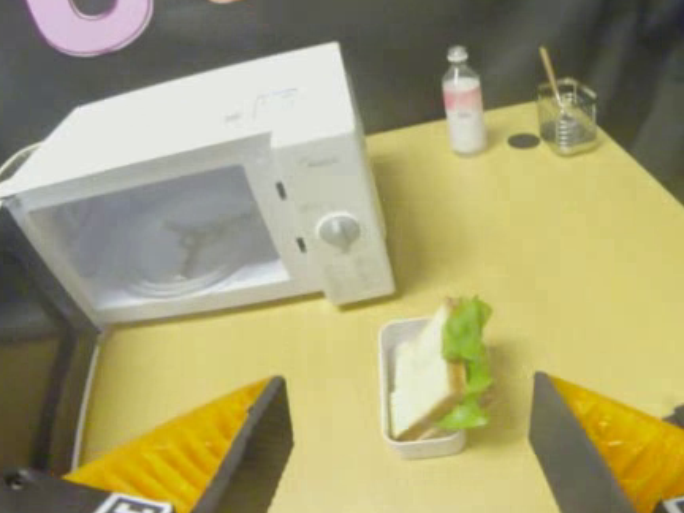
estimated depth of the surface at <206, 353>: 23 inches
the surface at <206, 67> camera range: 32 inches
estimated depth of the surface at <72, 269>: 22 inches
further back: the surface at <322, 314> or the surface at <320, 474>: the surface at <322, 314>
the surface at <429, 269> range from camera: 24 inches
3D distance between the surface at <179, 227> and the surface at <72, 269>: 7 inches
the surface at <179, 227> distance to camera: 28 inches
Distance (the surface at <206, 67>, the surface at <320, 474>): 29 inches
